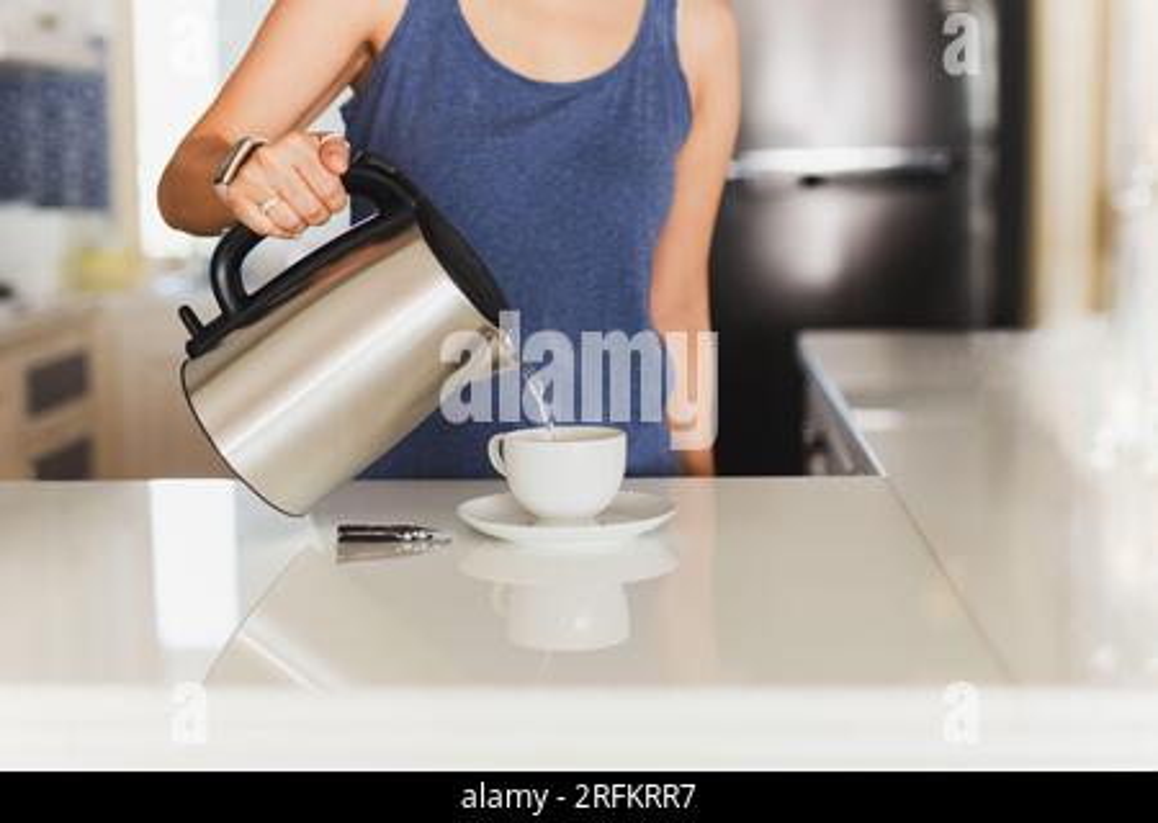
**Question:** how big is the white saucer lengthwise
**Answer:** 0.15 meters.

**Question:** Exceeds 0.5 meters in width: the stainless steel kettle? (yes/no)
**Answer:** No.

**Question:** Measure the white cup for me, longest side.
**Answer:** 0.09 meters.

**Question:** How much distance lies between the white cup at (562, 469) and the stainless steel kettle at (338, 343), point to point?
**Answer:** 0.18 meters.

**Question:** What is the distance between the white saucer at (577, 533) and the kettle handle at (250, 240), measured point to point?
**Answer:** 0.30 meters.

